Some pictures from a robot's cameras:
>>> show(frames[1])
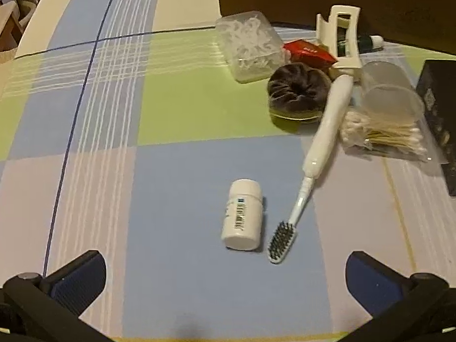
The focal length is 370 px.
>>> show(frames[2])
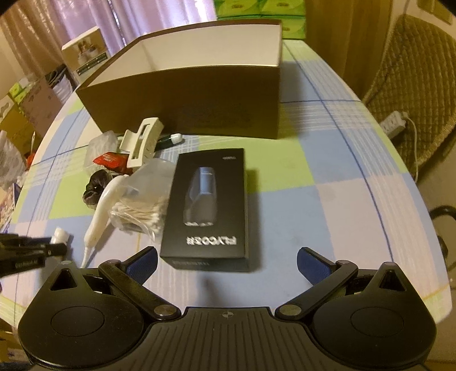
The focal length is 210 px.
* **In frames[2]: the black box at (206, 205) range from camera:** 0.214 meters.
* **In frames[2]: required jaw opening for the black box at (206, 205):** 0.082 meters.
